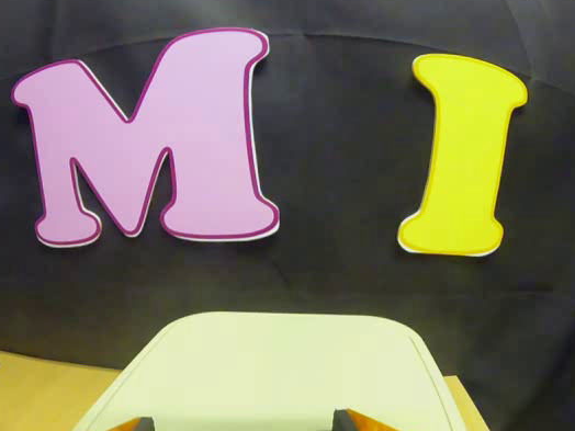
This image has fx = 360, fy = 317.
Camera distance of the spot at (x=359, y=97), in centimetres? 38.0 centimetres.
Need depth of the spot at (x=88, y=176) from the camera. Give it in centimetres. 40.0 centimetres.
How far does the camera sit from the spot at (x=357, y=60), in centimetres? 36.7 centimetres.
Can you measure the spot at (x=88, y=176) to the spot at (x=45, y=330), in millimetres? 383 millimetres.
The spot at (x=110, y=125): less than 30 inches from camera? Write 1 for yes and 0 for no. 1
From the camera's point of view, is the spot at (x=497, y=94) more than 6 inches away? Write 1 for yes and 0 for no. 1
